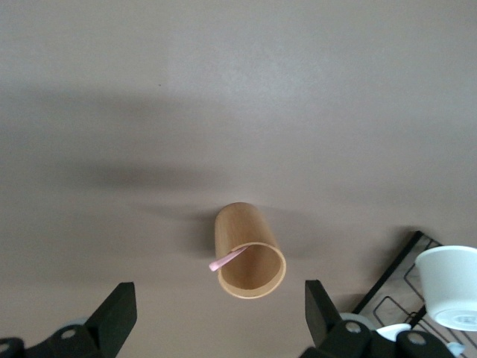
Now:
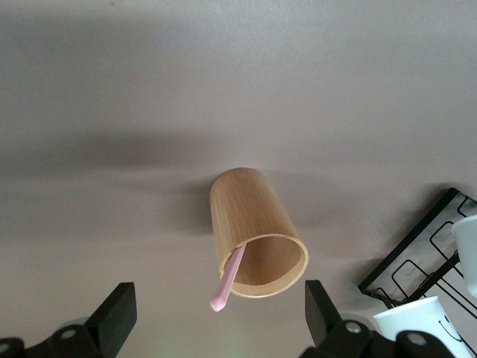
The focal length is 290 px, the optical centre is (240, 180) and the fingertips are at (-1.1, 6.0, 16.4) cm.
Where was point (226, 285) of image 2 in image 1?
[221, 265]
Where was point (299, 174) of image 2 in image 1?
[287, 210]
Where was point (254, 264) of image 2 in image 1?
[245, 275]
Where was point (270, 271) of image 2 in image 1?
[257, 280]
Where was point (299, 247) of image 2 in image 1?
[279, 257]
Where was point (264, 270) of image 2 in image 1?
[253, 279]
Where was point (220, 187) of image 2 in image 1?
[223, 215]
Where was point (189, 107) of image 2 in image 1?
[203, 153]
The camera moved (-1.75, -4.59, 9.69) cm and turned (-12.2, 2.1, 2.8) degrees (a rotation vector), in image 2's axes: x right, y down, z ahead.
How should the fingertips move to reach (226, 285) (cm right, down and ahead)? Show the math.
Same point in image 1: (221, 265)
Lens distortion: small
Without the rotation = (221, 265) rotated by (12.2, -2.1, -2.8) degrees = (214, 202)
Parallax in y = 202 - 285 = -83 px
Pixels from centre = 202 - 180 = 22 px
Depth = (focal length * move down - pixels from centre * move ahead) / parallax = (290 * (-4.59) - 22 * 9.69) / (-83) = (-1331.1 - 213.18) / (-83) = -1544.28 / (-83) = 18.6 cm
Right of the camera = (x - centre x) * depth / focal length = (226 - 240) * 18.6 / 290 = -0.9 cm
Down from the camera = (y - centre y) * depth / focal length = (285 - 180) * 18.6 / 290 = 6.7 cm
Offset = (right, down, depth) - fingertips = (-0.9, 6.7, 18.6) - (-1.1, 6.0, 16.4) = (0.2, 0.7, 2.2) cm
If I closed now, would that point be between the fingertips? no
